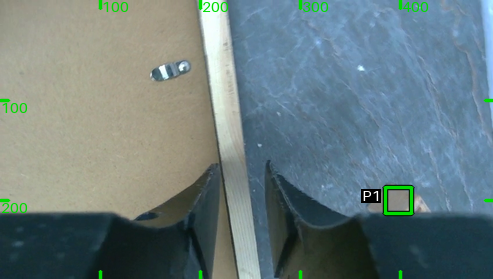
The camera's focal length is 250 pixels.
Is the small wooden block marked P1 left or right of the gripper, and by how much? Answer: 12.4 centimeters right
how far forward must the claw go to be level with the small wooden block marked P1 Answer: 0.7 centimeters
